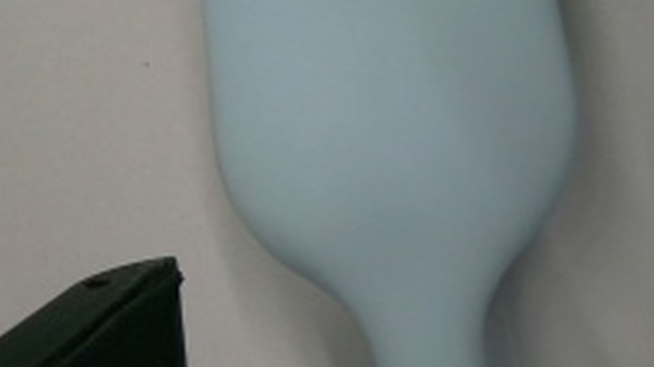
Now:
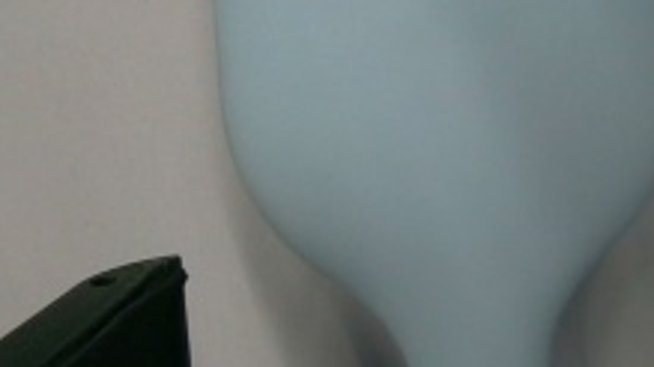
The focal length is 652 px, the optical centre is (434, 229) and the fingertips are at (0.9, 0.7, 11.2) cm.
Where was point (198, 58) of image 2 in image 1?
[190, 110]
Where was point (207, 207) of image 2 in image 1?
[199, 232]
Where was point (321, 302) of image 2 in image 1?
[293, 304]
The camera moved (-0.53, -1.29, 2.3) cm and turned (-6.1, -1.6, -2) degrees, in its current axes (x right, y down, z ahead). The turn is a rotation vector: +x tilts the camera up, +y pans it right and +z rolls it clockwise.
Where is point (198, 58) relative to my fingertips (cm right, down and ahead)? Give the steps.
Match in image 1: (190, 110)
Lens distortion: small
With the camera's turn undone = (190, 110) rotated by (6.1, 1.6, 2) degrees = (210, 30)
Disparity in y = 30 - 58 = -28 px
Pixels from centre = 30 - 229 = -199 px
Depth = (focal length * move down - pixels from centre * move ahead) / disparity = (652 * (-1.29) - (-199) * 2.3) / (-28) = (-841.08 - (-457.7)) / (-28) = -383.38 / (-28) = 13.7 cm
Right of the camera = (x - centre x) * depth / focal length = (198 - 434) * 13.7 / 652 = -5.0 cm
Down from the camera = (y - centre y) * depth / focal length = (58 - 229) * 13.7 / 652 = -3.6 cm
Offset = (right, down, depth) - fingertips = (-5.0, -3.6, 13.7) - (0.9, 0.7, 11.2) = (-5.9, -4.3, 2.5) cm
Would the fingertips close on that exact spot? no
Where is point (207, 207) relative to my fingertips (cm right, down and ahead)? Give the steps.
Match in image 1: (199, 232)
Lens distortion: small
With the camera's turn undone = (199, 232) rotated by (6.1, 1.6, 2) degrees = (219, 155)
Disparity in y = 155 - 207 = -52 px
Pixels from centre = 155 - 229 = -74 px
Depth = (focal length * move down - pixels from centre * move ahead) / disparity = (652 * (-1.29) - (-74) * 2.3) / (-52) = (-841.08 - (-170.2)) / (-52) = -670.88 / (-52) = 12.9 cm
Right of the camera = (x - centre x) * depth / focal length = (207 - 434) * 12.9 / 652 = -4.5 cm
Down from the camera = (y - centre y) * depth / focal length = (207 - 229) * 12.9 / 652 = -0.4 cm
Offset = (right, down, depth) - fingertips = (-4.5, -0.4, 12.9) - (0.9, 0.7, 11.2) = (-5.4, -1.1, 1.7) cm
Would the fingertips close on that exact spot? no
